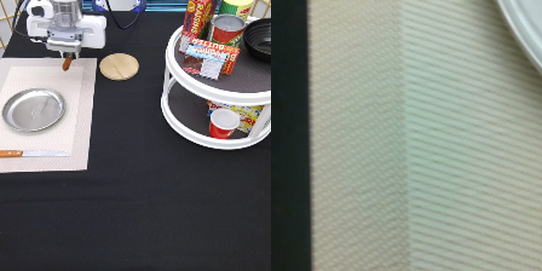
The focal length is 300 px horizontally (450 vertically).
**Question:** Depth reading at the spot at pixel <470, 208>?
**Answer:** 13.9 centimeters.

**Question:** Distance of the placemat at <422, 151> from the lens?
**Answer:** 14.0 centimeters.

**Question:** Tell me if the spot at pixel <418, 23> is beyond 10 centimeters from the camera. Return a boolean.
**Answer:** True

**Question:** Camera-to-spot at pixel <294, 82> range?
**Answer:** 13.6 centimeters.

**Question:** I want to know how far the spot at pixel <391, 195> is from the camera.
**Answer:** 13.6 centimeters.

